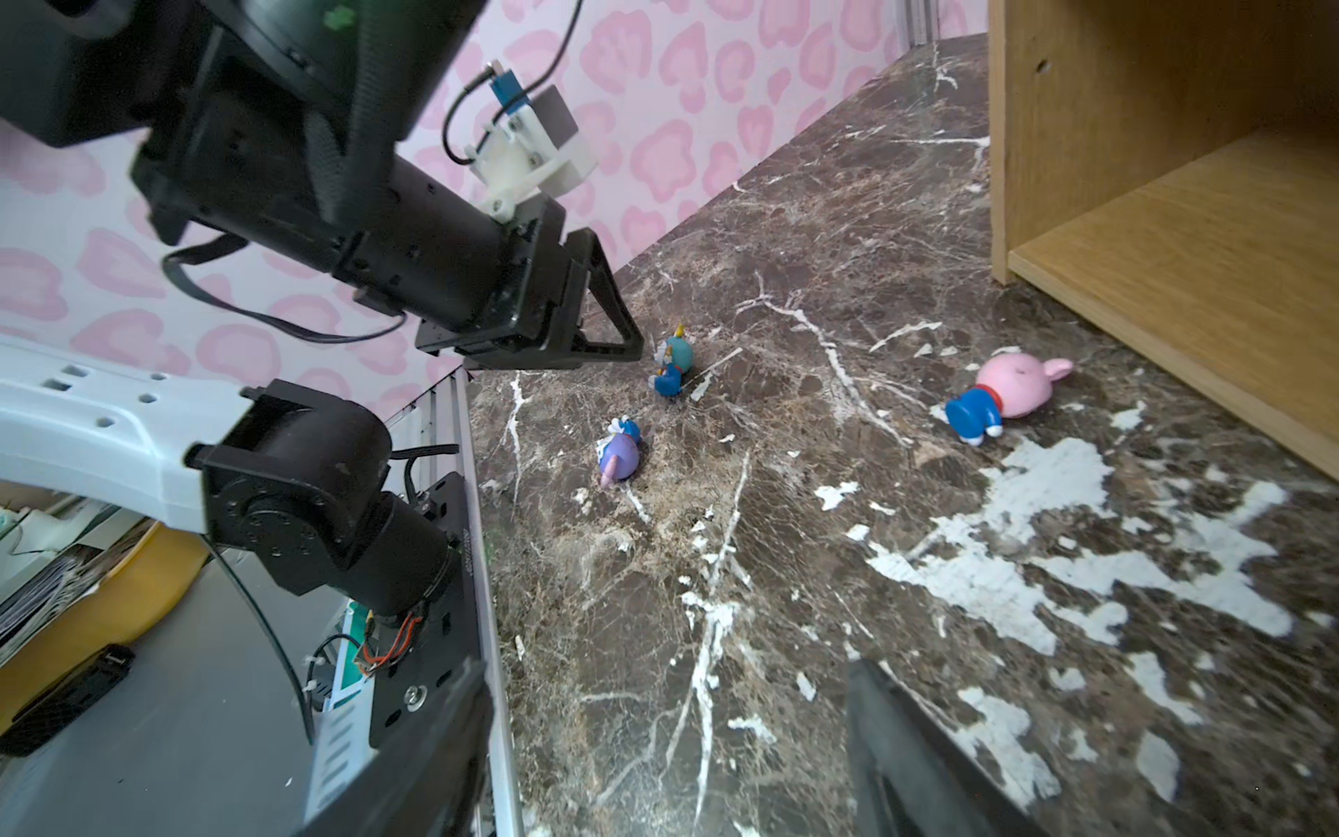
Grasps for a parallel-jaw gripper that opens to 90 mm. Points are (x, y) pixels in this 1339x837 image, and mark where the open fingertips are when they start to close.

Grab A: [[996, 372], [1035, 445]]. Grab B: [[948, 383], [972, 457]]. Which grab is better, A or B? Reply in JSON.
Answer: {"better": "A", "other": "slips"}

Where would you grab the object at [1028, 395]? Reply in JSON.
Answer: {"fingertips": [[960, 385], [1055, 437]]}

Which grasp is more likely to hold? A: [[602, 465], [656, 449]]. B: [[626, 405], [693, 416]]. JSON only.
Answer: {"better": "A", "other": "misses"}

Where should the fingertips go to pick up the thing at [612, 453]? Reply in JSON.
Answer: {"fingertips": [[616, 511], [639, 413]]}

